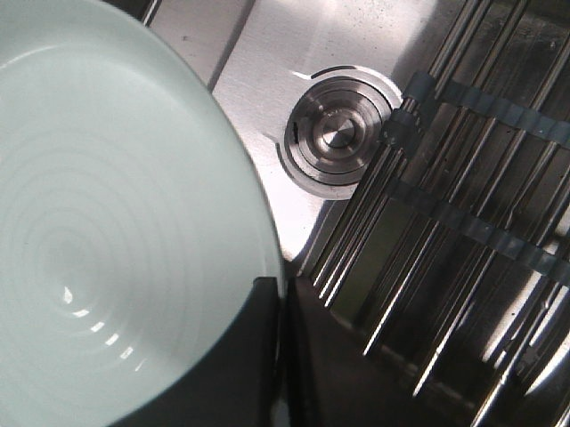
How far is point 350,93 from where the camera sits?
471mm

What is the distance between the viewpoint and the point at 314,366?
2.92 inches

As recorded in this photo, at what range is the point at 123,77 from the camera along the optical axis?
14.4 cm

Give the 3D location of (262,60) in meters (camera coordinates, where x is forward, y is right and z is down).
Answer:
(0.507, -0.027, -0.160)

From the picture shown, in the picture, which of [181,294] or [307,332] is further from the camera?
[181,294]

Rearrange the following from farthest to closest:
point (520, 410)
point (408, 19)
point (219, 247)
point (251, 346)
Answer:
point (408, 19), point (520, 410), point (219, 247), point (251, 346)

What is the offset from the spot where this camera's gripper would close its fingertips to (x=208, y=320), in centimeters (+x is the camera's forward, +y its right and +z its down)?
(2.0, -2.5, 0.9)

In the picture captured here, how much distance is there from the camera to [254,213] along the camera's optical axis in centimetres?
13.3

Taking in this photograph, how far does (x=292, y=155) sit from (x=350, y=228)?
255 mm

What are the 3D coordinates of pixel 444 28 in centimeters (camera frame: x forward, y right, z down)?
(44.8, 16.0, -17.3)

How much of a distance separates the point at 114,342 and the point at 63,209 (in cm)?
5.0

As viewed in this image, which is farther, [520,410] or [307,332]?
[520,410]

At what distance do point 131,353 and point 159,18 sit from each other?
49.2cm

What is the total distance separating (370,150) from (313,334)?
395 millimetres

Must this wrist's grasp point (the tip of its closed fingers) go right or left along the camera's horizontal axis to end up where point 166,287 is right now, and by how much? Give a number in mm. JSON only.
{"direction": "left", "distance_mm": 40}

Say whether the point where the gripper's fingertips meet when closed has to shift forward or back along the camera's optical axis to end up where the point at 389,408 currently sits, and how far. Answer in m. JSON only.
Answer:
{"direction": "back", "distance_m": 0.059}

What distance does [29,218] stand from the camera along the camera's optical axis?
6.30 inches

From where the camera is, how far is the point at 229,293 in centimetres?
13.8

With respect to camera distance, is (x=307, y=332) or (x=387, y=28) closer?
(x=307, y=332)

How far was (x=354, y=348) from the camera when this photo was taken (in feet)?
0.270

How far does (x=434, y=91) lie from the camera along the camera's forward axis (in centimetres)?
24.1

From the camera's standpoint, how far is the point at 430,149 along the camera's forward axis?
0.383 meters

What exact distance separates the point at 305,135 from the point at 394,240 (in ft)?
0.499

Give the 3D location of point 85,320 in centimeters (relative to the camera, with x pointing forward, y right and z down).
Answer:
(15.5, -7.1, 4.3)

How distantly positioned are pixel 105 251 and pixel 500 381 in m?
0.354

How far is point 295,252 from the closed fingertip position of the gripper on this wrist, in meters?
0.364

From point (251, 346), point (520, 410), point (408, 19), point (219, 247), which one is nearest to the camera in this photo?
point (251, 346)
